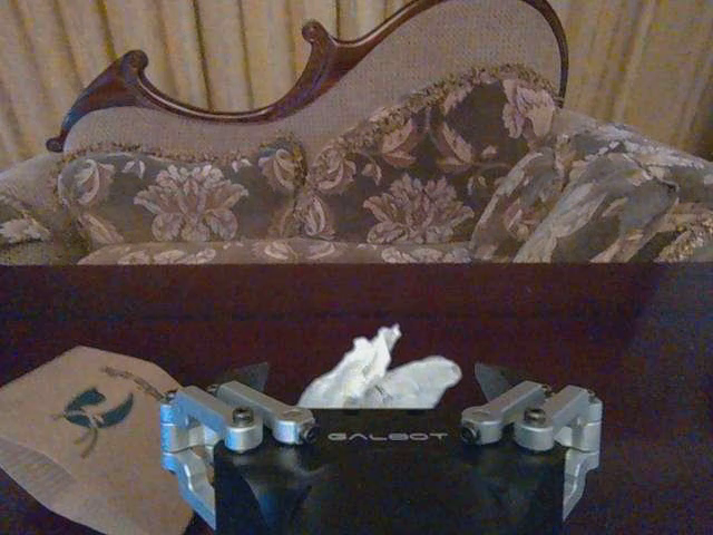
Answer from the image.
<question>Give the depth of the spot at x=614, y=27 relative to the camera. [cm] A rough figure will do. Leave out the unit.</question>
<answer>180</answer>
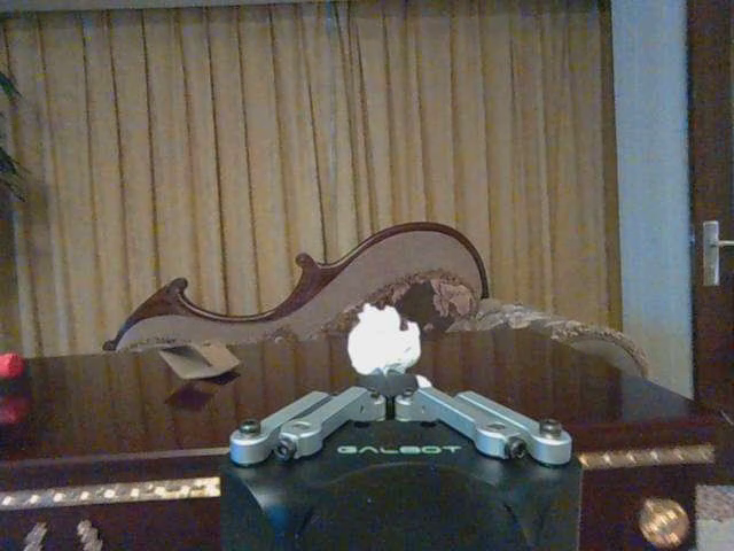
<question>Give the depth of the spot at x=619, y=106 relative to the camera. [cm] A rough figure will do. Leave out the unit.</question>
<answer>211</answer>
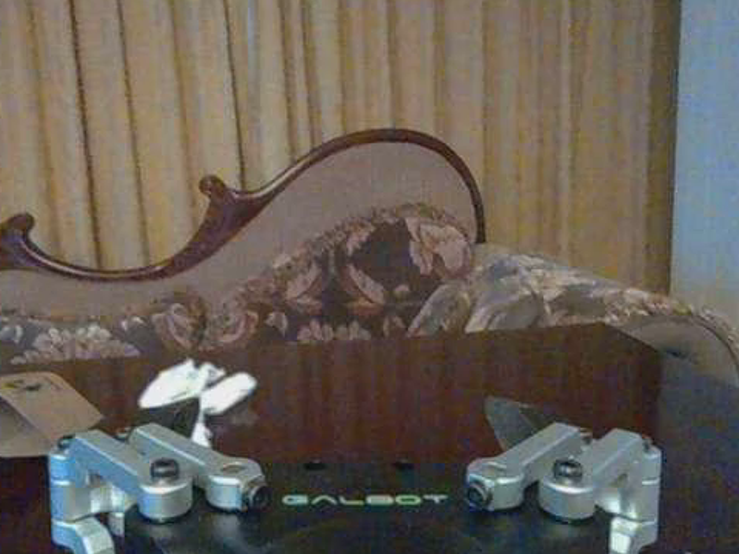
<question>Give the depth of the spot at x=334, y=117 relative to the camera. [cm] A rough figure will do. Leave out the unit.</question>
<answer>225</answer>
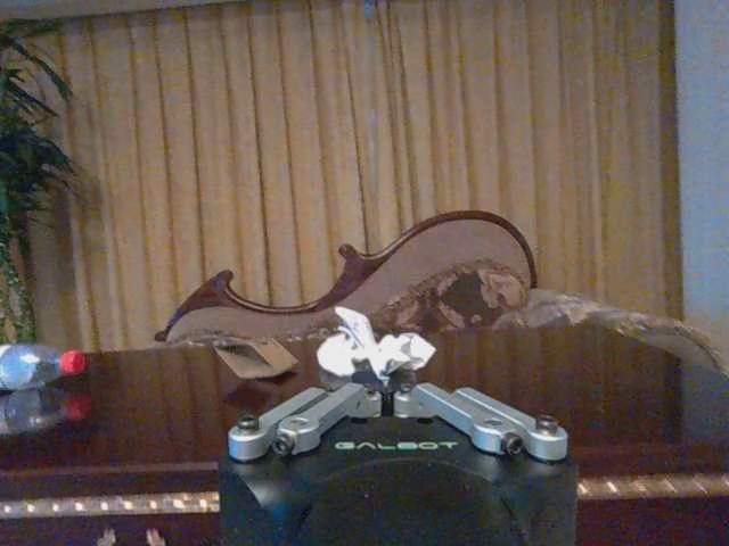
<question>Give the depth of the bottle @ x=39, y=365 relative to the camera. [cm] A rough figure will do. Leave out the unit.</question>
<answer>59</answer>
